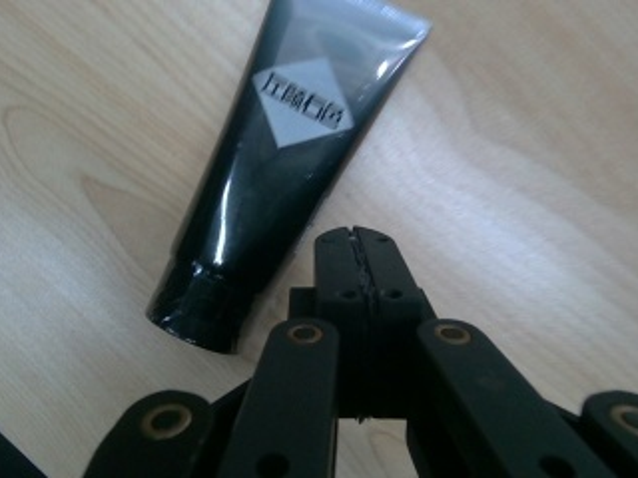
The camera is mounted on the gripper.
Query: Am I right that the grey label is wider than 6.5cm?
Result: no
Query: Give me the range from the camera to the tube.
Result: roughly 16.0cm
Query: The grey label is how far from the camera?
Result: roughly 15.3cm
